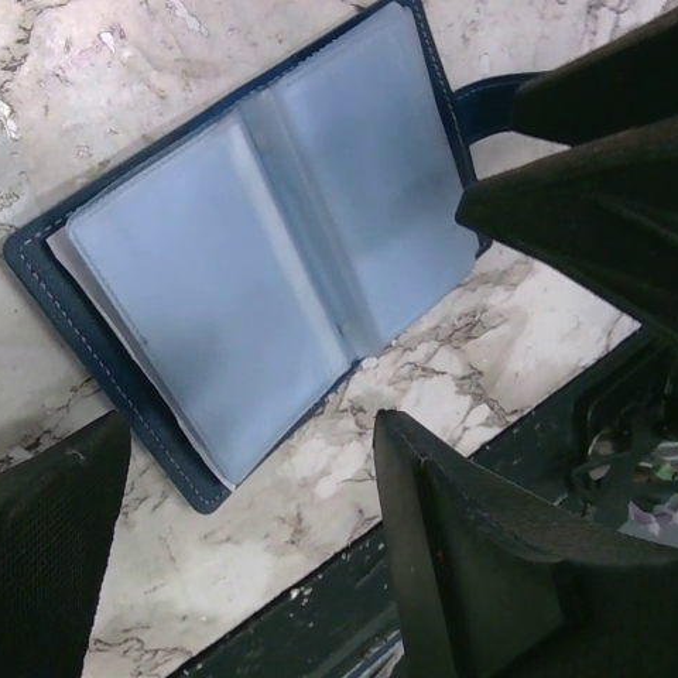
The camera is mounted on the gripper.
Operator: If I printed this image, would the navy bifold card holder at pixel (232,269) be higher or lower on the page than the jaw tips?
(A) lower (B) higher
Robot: B
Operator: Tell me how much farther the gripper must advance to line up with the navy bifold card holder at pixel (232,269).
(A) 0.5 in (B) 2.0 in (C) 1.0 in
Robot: B
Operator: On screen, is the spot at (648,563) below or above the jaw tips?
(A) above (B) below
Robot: B
